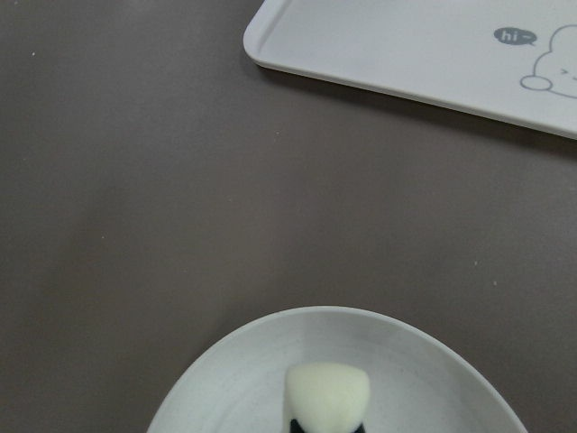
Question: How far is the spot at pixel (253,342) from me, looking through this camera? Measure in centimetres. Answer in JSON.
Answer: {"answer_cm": 22.9}

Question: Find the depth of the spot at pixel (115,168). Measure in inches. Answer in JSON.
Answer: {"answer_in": 13.6}

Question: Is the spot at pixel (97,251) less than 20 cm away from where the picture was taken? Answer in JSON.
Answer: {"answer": false}

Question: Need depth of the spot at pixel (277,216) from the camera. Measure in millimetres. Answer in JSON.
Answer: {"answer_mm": 287}

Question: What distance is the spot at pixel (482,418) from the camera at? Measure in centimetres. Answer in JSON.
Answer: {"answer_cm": 19.2}

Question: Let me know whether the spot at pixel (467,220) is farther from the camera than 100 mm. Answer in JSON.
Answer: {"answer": true}

